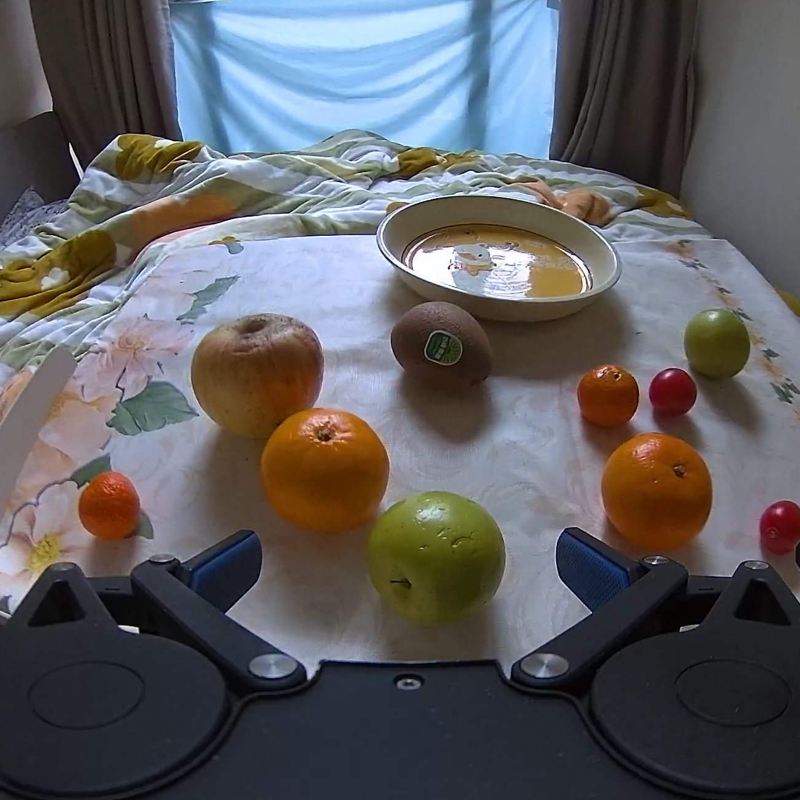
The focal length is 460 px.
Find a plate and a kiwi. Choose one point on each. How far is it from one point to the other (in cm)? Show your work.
Plate: pixel (605, 260), depth ~ 34.0 cm
Kiwi: pixel (441, 353), depth ~ 24.8 cm
Gap across the image ~ 17.5 cm
Depth gap = 34.0 - 24.8 = 9.2 cm
Distance = sqrt(gap across the image**2 + depth gap**2) = sqrt(17.5**2 + 9.2**2) = 19.8 cm
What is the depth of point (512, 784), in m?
0.039
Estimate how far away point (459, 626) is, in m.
0.180
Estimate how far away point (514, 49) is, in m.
1.097
